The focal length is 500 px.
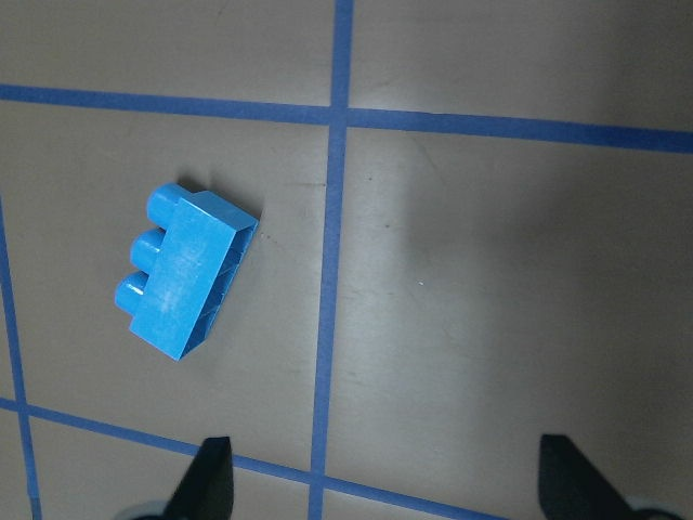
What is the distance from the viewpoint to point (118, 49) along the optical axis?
0.293m

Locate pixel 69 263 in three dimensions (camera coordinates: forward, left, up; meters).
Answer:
(0.342, 0.191, -0.001)

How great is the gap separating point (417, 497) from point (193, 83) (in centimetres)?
29.0

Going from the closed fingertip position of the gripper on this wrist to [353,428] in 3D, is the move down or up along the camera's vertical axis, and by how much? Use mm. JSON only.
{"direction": "down", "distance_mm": 50}

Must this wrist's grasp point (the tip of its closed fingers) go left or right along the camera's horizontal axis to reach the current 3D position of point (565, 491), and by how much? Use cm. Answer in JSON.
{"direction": "right", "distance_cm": 4.2}

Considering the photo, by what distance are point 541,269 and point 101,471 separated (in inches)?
13.98

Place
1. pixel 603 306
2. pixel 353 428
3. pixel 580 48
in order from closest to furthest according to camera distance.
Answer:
pixel 580 48 → pixel 603 306 → pixel 353 428

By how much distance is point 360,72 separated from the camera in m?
0.264

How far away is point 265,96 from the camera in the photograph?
0.280 m

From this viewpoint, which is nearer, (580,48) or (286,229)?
(580,48)

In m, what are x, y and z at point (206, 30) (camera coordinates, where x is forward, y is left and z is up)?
(0.278, 0.079, 0.128)

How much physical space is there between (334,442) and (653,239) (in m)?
0.222

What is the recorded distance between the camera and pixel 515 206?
0.263 m

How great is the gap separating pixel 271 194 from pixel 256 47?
8.1cm

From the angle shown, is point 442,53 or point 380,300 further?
point 380,300

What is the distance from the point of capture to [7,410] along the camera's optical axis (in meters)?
0.394

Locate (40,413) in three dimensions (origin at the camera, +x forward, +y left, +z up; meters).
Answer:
(0.386, 0.238, -0.117)

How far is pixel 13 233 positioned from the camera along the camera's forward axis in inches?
13.63

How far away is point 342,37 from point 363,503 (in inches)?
11.38

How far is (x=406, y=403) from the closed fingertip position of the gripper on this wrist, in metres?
0.154

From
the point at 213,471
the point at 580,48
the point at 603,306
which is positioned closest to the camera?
the point at 213,471

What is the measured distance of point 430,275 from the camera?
28.4 centimetres

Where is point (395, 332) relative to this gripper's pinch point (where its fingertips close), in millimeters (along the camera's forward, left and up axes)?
(138, -15, 16)

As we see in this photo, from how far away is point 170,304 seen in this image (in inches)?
11.61

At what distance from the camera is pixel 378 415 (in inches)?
12.45

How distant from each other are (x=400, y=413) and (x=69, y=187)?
257 millimetres
